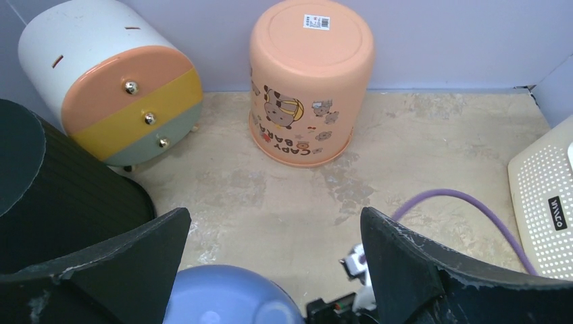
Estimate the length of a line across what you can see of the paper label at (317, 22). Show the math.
Real size ≈ 4.2 cm
Edge pixels: (304, 21), (330, 24)
Apparent size = sqrt((330 - 304)^2 + (24 - 21)^2) = 26 px
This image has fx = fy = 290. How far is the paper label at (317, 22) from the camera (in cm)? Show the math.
Depth = focal length * real size / apparent size = 290 * 4.2 / 26 = 46.8 cm
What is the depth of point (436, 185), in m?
0.624
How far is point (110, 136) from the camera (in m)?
0.470
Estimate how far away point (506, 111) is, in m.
0.737
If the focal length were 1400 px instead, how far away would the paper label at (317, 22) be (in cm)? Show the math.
Depth = focal length * real size / apparent size = 1400 * 4.2 / 26 = 226.2 cm
